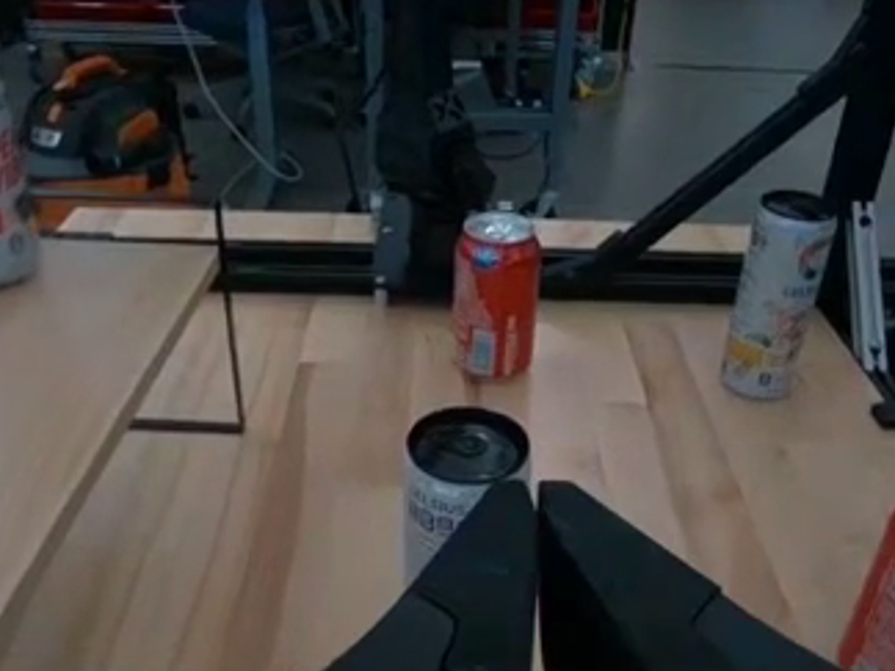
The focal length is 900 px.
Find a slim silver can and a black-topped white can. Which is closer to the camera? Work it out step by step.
Slim silver can: at (791, 227), depth: about 63.3 cm
Black-topped white can: at (468, 440), depth: about 40.0 cm
Compare the depths: 40.0 < 63.3
Answer: black-topped white can
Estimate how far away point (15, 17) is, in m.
0.444
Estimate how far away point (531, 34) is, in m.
3.478
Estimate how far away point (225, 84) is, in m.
3.437
